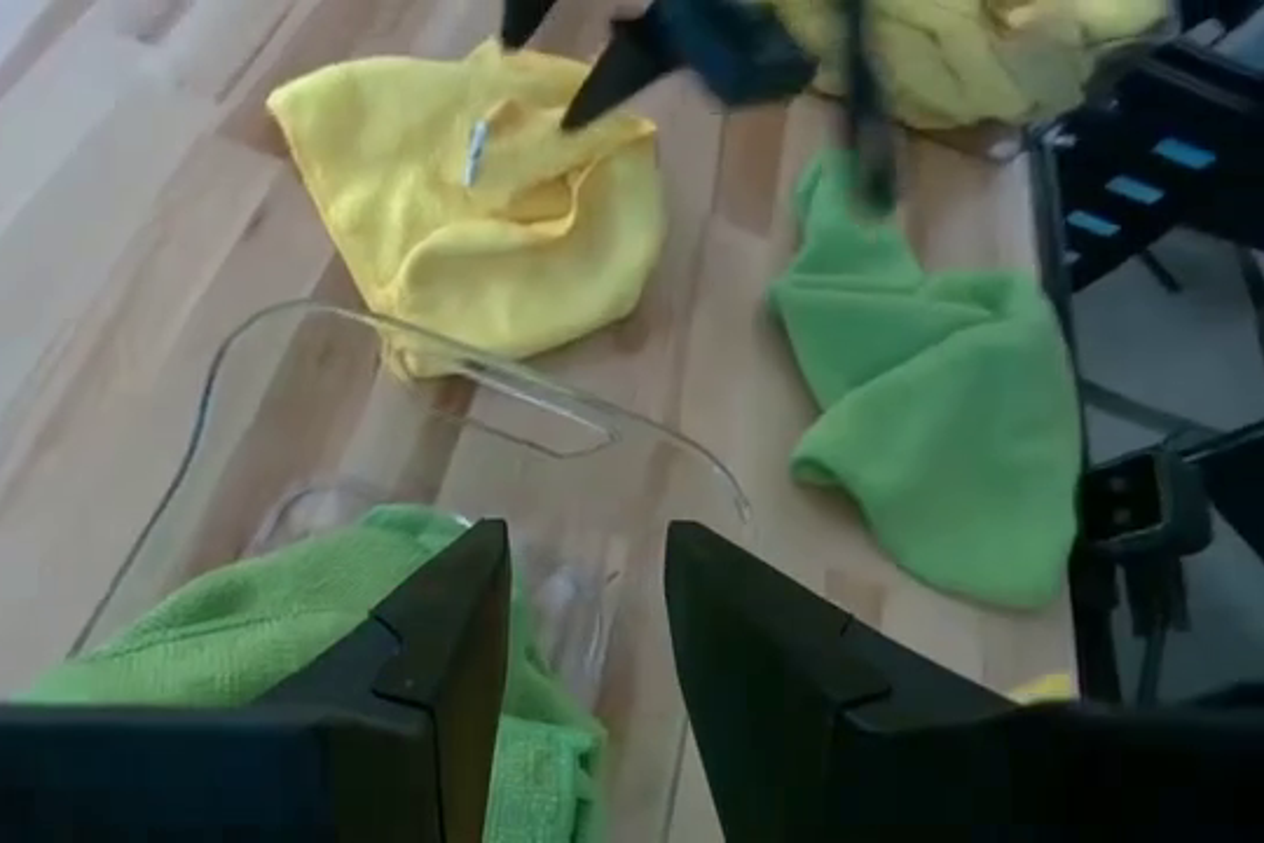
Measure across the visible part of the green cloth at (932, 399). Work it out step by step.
True size ≈ 18.3 cm
Edge pixels: (770, 293), (1073, 492)
Size in the image = sqrt((1073 - 770)^2 + (492 - 293)^2) = 363 px
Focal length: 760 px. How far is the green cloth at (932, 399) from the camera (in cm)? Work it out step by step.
Distance from the camera = focal length * true size / size in the image = 760 * 18.3 / 363 = 38.3 cm
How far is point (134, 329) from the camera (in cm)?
33.1
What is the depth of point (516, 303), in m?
0.370
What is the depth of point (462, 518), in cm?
32.6
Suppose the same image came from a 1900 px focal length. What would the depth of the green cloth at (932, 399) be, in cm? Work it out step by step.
Distance from the camera = focal length * true size / size in the image = 1900 * 18.3 / 363 = 95.8 cm
